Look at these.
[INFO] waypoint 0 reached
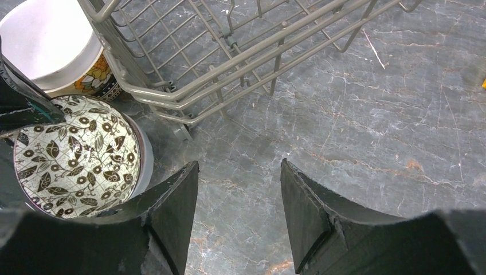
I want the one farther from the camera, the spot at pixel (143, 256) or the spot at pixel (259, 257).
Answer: spot at pixel (259, 257)
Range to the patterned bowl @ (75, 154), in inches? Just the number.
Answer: 10.2
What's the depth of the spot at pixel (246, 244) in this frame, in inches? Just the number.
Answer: 11.3
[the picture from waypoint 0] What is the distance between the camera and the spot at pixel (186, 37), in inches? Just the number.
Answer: 14.4
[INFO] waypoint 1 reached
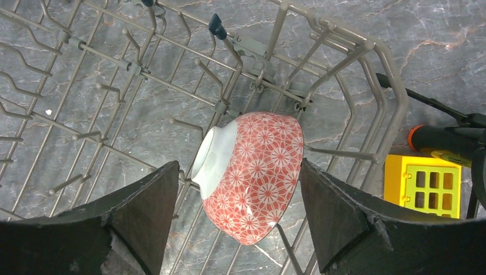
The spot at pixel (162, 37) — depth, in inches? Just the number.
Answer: 10.4
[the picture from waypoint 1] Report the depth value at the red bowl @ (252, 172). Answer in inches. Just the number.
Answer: 6.5
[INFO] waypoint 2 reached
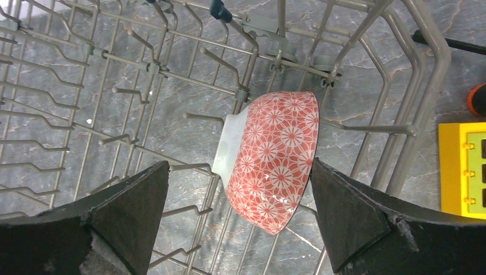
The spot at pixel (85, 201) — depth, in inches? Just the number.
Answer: 3.4
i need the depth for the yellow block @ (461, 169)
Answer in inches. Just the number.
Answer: 8.7
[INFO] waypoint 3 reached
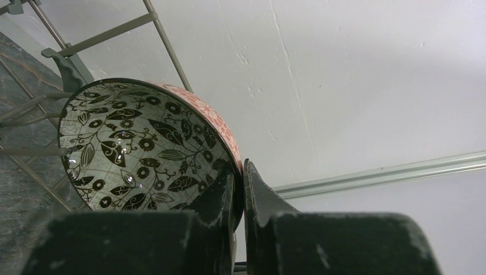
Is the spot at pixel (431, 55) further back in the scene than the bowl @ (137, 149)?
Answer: yes
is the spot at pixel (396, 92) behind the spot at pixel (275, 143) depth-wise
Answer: no
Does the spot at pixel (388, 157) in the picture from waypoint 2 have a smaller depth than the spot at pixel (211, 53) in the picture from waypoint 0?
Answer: yes
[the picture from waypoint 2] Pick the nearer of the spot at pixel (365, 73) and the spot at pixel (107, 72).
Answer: spot at pixel (365, 73)
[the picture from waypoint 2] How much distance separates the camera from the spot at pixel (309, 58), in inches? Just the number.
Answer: 9.5
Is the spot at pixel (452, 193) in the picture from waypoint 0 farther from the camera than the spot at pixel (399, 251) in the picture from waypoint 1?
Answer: yes
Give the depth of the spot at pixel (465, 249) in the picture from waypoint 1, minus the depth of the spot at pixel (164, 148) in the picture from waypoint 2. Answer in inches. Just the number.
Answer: -10.4
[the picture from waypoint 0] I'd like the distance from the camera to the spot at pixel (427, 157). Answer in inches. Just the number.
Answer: 11.9
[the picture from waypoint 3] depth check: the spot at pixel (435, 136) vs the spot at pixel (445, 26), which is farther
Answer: spot at pixel (435, 136)
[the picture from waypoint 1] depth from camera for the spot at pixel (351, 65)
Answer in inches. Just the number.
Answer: 11.7
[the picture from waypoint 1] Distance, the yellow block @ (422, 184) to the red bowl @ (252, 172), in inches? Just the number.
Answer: 8.4
